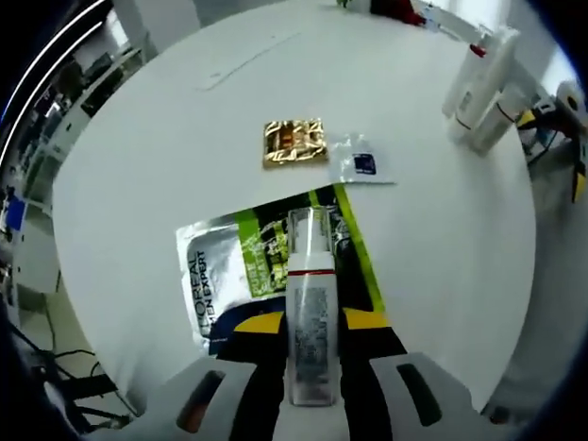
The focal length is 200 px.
Between the bottle @ (310, 320) and the point at (224, 122), the distance is 235 millimeters.
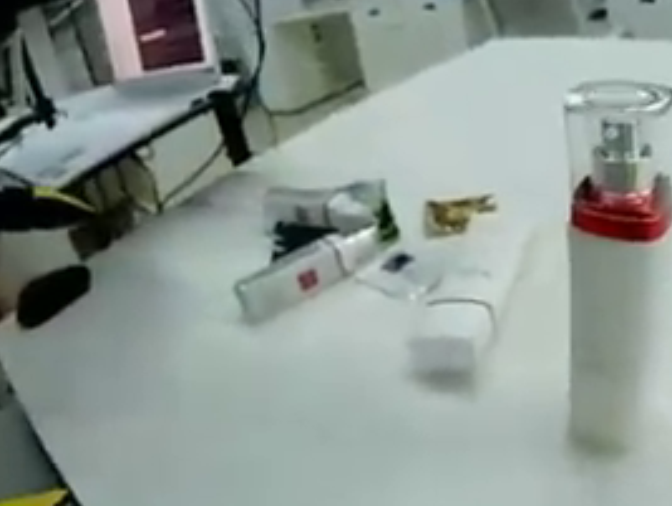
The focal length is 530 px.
Between the point at (436, 305) and the white tube @ (471, 308), the distance is 22 millimeters.
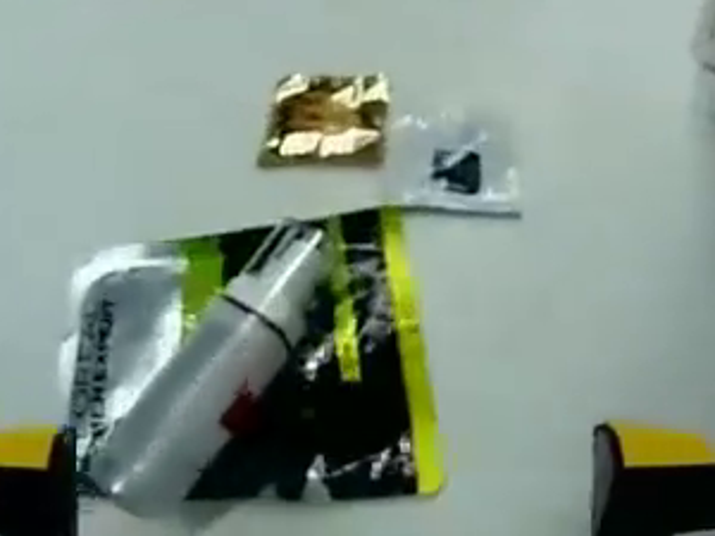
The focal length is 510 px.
Between the point at (475, 532) and the black-and-yellow packet @ (361, 394), the distance is 67 millimeters.
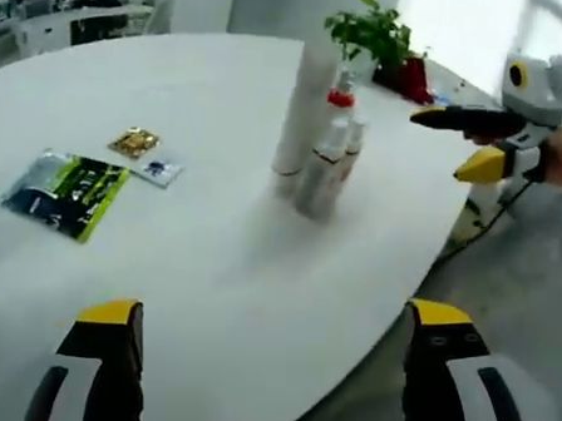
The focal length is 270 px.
Between the small blue-white sachet @ (156, 172) and the potted plant @ (373, 30), the distance is 939 millimeters.
